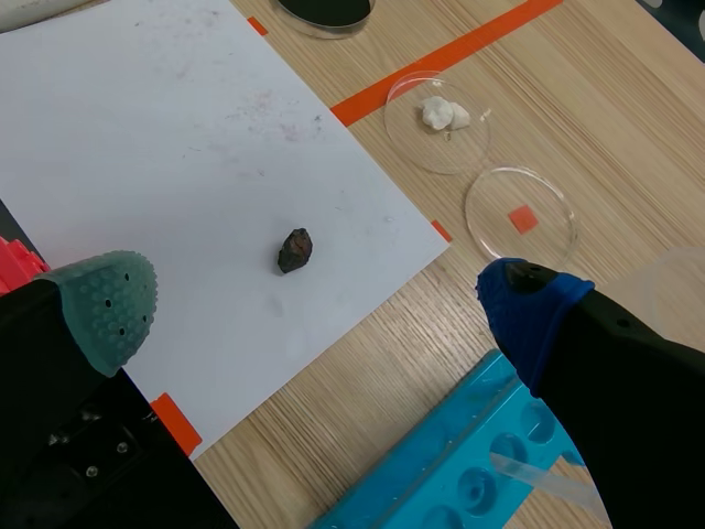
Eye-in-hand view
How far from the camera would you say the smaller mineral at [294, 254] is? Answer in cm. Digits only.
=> 26.4
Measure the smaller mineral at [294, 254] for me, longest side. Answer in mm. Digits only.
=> 28
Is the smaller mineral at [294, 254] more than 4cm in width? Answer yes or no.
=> No
